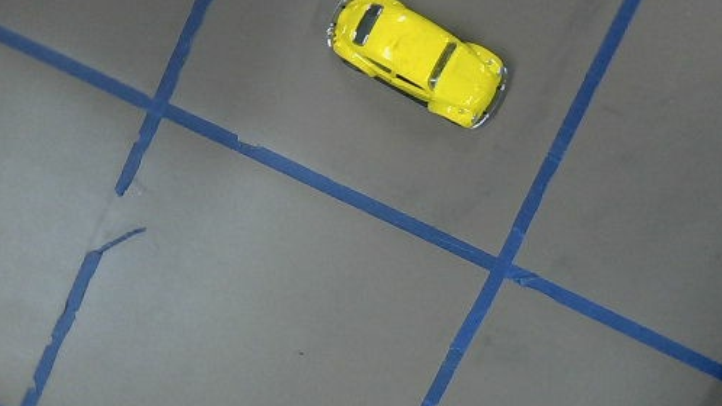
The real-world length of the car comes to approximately 11.7 centimeters.
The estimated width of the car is 4.5 centimeters.
